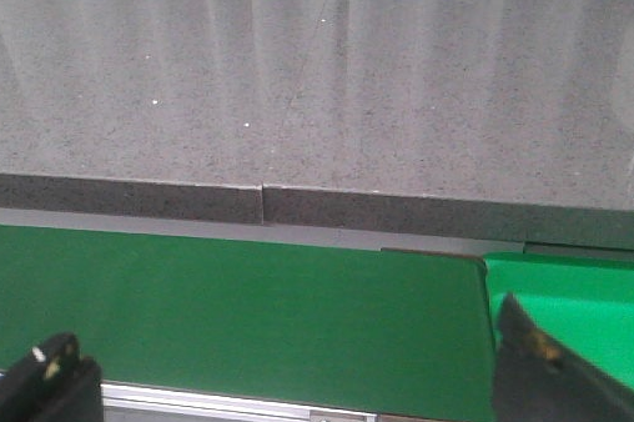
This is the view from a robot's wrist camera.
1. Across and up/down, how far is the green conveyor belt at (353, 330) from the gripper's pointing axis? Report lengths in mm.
Right 46 mm and down 157 mm
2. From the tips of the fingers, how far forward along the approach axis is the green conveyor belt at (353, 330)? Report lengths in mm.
265 mm
